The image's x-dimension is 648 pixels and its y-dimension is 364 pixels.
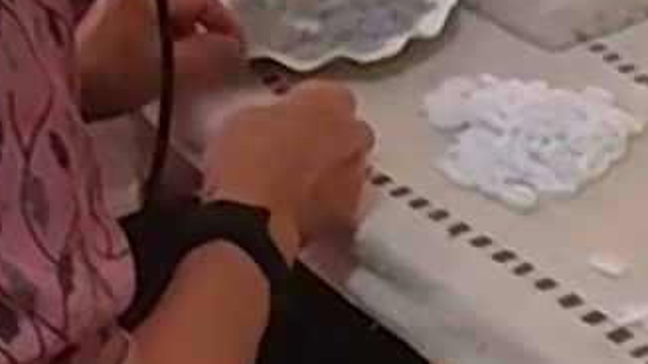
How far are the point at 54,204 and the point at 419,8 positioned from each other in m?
0.475

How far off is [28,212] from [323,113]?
278 mm

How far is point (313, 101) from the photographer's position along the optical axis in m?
0.698

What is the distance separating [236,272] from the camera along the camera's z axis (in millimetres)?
599

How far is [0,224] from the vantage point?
0.427m

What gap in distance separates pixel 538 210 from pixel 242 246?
18.2 cm

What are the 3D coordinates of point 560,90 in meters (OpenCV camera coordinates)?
(0.133, -0.052, 0.795)

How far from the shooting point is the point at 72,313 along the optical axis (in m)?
0.440

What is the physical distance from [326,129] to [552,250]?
0.416 ft

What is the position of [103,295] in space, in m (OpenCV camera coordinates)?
(-0.069, 0.036, 0.453)

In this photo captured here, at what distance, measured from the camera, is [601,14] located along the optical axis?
875 mm

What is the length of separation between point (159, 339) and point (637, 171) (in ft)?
1.041

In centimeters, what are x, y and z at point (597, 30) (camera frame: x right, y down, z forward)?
(17.1, -9.5, 87.9)

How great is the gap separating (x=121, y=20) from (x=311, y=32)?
14.7 cm

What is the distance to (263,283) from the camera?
61.6cm

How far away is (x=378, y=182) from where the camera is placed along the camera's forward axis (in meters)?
0.755

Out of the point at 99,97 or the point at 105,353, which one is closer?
the point at 105,353

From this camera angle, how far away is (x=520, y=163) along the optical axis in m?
0.753

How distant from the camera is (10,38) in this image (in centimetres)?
42.2
